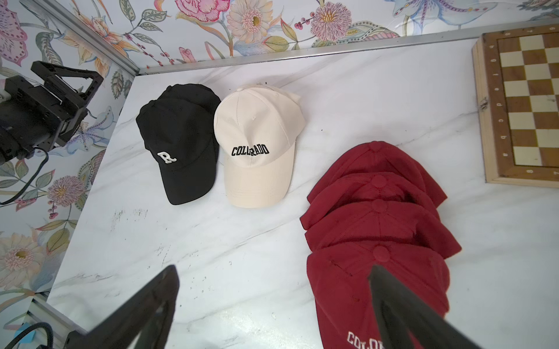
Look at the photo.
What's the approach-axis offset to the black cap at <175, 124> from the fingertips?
34.0 cm.
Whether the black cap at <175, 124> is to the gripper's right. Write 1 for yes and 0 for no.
0
